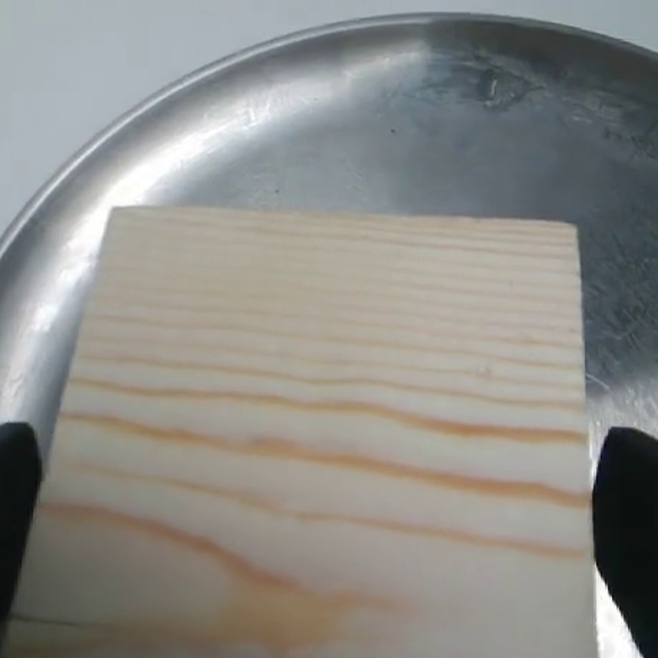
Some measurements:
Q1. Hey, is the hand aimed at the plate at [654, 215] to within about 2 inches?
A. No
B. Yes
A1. A

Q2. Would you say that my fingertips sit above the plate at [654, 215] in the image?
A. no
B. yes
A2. A

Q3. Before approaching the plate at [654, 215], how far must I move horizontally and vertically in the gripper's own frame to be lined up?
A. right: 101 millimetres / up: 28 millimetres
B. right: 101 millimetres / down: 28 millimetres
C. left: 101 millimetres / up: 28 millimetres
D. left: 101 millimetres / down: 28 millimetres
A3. A

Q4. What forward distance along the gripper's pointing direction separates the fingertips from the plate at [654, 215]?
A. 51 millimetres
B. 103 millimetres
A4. B

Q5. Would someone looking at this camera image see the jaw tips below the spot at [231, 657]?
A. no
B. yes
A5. A

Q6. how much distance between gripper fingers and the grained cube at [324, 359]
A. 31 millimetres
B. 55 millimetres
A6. A

